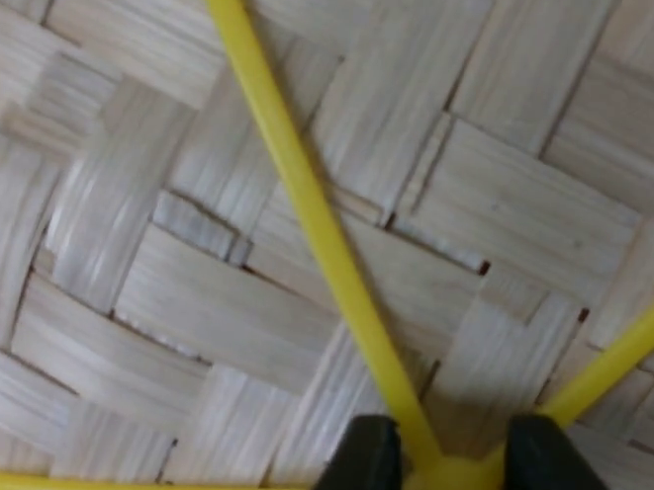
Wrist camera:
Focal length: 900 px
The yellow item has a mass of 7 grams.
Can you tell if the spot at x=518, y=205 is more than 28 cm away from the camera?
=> no
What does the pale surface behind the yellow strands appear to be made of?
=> Flat strips of bamboo or similar plant material
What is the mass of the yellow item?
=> 7 grams
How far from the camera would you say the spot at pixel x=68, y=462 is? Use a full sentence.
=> In this image, the depth of the spot at pixel x=68, y=462 is roughly 13.5 cm.
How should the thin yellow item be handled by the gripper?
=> Grasp it gently near the point where its strands meet, and avoid pulling sharply.
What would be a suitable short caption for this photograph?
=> Yellow strands across a woven surface
